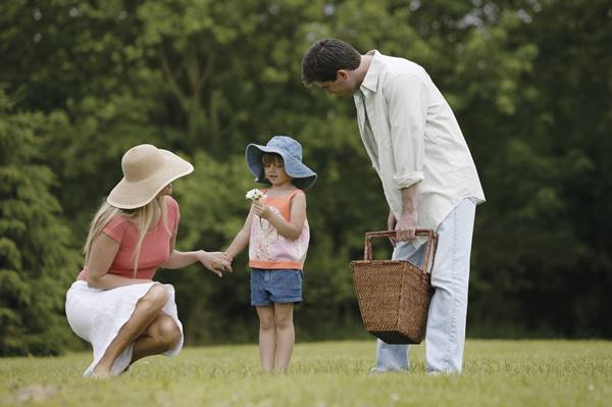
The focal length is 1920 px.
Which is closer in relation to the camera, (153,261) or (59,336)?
(153,261)

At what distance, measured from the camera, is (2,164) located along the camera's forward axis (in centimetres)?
2417

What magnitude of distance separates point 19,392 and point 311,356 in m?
10.5

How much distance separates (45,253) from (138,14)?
14.9 metres

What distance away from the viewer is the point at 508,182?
43625 millimetres

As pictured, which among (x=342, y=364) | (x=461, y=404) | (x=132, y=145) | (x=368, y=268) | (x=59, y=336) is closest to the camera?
(x=461, y=404)

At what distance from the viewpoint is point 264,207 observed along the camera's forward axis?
1219cm

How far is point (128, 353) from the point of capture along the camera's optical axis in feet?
38.9

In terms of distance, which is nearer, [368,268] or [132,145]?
[368,268]

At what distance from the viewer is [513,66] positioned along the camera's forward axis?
38656mm

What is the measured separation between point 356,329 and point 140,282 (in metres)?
29.6

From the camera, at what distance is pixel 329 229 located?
4306 centimetres

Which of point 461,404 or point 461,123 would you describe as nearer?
point 461,404

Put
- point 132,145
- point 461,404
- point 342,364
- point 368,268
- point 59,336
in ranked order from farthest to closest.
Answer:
point 132,145
point 59,336
point 342,364
point 368,268
point 461,404

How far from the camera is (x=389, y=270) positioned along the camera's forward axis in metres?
11.3

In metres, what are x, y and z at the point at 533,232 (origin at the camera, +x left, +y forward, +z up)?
(-5.29, 44.56, -0.66)

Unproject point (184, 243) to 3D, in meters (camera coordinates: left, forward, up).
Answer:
(2.29, 36.00, -0.75)

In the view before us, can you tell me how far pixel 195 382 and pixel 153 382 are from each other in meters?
0.23

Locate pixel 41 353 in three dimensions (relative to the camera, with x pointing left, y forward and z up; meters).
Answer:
(3.34, 24.23, -1.89)

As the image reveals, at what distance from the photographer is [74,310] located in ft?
38.7

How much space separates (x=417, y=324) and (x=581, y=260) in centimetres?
3428

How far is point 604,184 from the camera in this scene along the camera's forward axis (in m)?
44.4

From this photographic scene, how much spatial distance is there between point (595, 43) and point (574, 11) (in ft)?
2.88
